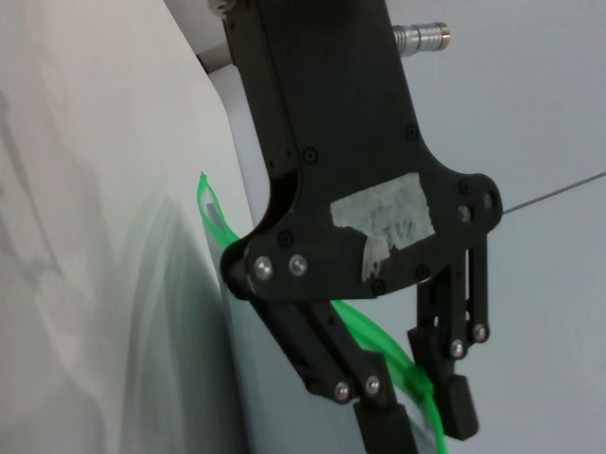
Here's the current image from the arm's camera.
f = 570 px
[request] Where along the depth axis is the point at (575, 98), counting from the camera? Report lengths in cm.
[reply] 58.0
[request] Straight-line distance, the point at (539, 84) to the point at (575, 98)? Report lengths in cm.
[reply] 4.0
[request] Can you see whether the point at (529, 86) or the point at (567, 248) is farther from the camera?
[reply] point at (529, 86)
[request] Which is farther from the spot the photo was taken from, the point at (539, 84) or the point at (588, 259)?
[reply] point at (539, 84)
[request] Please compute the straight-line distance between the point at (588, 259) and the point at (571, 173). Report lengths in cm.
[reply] 9.0
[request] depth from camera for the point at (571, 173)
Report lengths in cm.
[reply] 54.5
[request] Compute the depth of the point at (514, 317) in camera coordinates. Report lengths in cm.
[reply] 49.8
